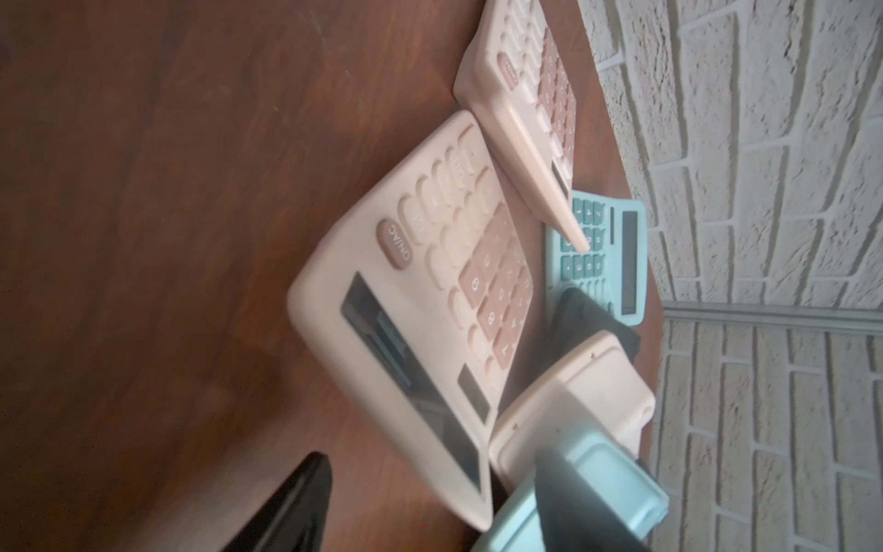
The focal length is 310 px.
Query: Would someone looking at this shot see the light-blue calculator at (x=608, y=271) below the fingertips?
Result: No
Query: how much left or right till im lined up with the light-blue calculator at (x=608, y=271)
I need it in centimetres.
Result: Right 16.3cm
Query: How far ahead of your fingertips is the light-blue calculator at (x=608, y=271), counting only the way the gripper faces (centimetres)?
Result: 20.2cm
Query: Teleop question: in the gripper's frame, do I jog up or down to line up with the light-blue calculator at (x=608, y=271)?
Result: Down
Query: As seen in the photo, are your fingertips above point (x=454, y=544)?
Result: Yes
